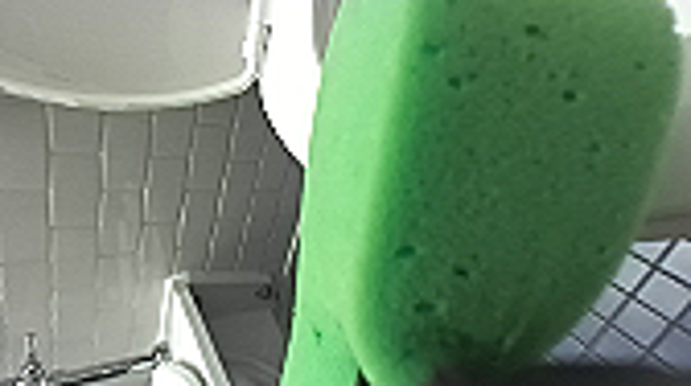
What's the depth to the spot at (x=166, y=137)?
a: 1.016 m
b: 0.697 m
b
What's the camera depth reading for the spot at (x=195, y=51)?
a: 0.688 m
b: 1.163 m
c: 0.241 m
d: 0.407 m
d
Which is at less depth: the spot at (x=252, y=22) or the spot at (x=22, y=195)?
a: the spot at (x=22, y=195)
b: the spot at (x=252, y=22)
b
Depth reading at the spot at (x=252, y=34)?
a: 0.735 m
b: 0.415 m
b
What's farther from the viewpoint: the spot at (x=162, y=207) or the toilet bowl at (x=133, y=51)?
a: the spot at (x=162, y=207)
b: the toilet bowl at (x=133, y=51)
a
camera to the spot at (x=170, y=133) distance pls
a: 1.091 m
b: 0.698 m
b
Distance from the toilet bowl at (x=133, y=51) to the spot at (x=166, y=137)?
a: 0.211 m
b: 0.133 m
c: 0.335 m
c
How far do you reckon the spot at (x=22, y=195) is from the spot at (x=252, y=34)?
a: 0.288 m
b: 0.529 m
b
